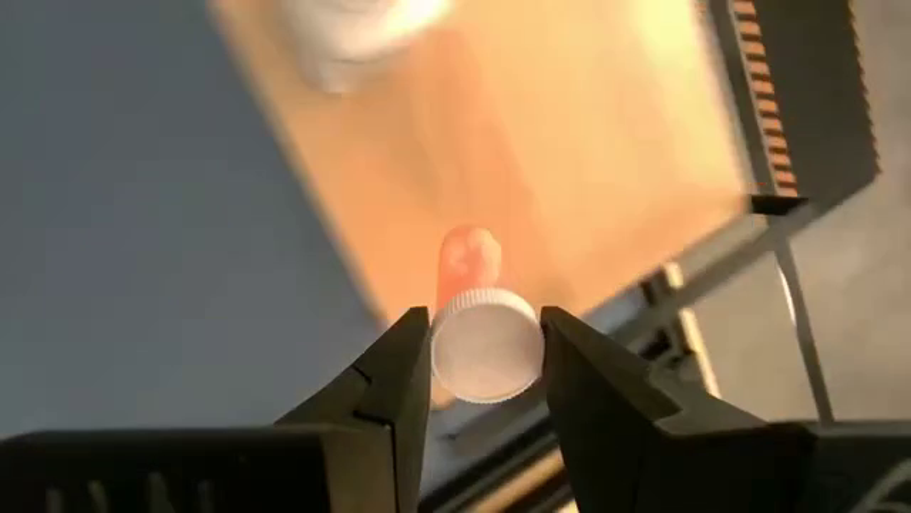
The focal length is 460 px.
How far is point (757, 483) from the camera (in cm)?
4.3
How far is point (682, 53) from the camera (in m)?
0.219
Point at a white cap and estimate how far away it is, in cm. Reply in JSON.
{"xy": [488, 337], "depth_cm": 9.6}
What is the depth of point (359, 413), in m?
0.060
